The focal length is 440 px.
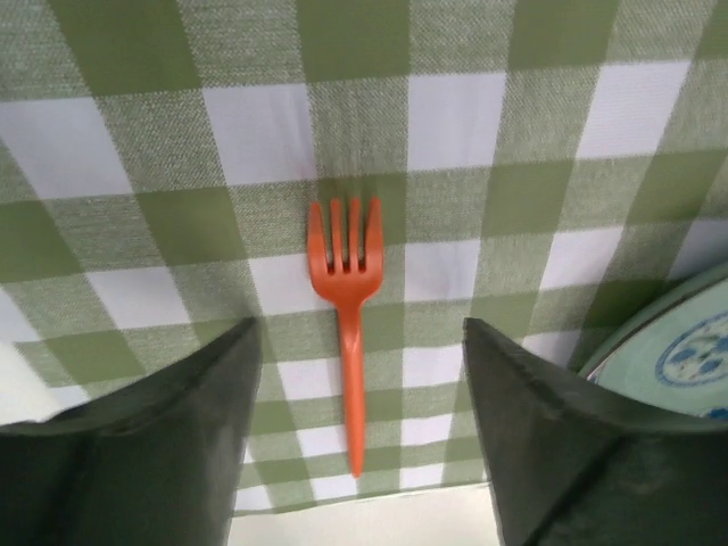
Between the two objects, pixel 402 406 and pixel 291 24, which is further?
pixel 402 406

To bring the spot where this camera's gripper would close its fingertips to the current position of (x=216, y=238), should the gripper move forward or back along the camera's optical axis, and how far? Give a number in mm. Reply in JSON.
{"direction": "back", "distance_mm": 21}

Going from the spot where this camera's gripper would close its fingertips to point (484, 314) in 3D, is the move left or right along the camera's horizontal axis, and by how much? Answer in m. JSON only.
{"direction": "right", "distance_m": 0.045}

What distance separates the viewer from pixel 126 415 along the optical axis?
0.07 meters

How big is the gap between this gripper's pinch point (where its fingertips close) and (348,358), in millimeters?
18

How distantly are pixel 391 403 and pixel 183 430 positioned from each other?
12.0cm

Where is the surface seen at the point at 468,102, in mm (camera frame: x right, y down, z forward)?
(25, -43, 110)

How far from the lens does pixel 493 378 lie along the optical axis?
0.376 feet

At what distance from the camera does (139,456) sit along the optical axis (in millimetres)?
70

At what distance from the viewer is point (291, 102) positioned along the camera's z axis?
105 millimetres

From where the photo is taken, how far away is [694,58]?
10.9 centimetres

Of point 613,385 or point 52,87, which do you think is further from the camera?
point 613,385

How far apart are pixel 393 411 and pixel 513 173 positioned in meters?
0.12

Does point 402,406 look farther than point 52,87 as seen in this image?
Yes

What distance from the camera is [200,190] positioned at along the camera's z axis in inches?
4.62

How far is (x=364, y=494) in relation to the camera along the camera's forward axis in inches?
9.96

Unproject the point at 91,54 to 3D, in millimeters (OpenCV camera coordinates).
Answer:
(-59, -47, 94)

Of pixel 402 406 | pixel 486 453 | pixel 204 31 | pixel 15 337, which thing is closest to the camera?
pixel 204 31

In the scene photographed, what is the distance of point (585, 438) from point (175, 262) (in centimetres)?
11.5

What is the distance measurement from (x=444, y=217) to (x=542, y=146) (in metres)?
0.03

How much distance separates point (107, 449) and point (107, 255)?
3.25 inches

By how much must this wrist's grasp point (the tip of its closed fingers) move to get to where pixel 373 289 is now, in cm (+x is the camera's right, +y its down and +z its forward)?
(0.4, -1.4, -0.7)

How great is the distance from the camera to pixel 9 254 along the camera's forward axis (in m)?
0.12

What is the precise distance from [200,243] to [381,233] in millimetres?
53

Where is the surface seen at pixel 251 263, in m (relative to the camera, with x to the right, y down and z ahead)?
(-0.035, -0.003, 0.135)

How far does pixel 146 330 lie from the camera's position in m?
0.15

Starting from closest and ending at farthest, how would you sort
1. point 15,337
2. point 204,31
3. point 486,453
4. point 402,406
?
1. point 204,31
2. point 486,453
3. point 15,337
4. point 402,406
